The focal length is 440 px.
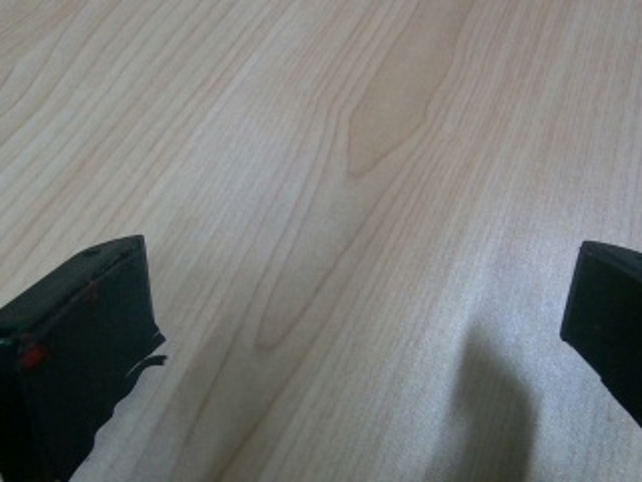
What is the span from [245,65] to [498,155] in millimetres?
93

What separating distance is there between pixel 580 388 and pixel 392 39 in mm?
130

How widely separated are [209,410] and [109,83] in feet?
0.387

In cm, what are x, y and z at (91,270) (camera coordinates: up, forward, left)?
(-0.5, 7.3, 3.9)

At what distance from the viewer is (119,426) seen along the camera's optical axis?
0.334ft

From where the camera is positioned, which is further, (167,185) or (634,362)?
(167,185)

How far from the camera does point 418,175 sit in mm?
135

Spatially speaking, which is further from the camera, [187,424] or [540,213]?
[540,213]

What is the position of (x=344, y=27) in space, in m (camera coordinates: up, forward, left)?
(0.081, 0.166, -0.009)

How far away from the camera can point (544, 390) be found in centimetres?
10.6

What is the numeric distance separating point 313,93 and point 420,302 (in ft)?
0.264

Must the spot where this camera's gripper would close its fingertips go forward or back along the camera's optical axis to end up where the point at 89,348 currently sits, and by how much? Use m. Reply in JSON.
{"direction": "back", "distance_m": 0.046}

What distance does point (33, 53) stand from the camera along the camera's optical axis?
15.9 centimetres

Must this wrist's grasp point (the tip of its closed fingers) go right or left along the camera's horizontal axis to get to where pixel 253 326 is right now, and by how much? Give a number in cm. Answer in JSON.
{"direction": "left", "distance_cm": 2.6}

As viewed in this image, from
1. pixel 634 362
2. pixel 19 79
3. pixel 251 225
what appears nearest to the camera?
pixel 634 362

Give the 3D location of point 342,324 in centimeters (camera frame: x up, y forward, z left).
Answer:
(-2.2, 11.3, -0.5)

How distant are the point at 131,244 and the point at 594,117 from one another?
0.149 meters

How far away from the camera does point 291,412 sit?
0.340 ft

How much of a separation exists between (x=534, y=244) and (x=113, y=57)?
0.515 ft

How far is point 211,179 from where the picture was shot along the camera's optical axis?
5.27 inches

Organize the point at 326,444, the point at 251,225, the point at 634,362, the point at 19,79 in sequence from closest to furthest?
the point at 634,362 < the point at 326,444 < the point at 251,225 < the point at 19,79

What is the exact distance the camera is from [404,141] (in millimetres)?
141

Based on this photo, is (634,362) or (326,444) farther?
(326,444)

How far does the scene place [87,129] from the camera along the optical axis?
0.468ft

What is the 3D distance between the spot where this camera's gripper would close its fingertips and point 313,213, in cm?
2.4

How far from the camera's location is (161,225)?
0.127 m

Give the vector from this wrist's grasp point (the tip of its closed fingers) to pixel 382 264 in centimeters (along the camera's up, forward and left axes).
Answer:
(0.1, 0.8, -0.8)
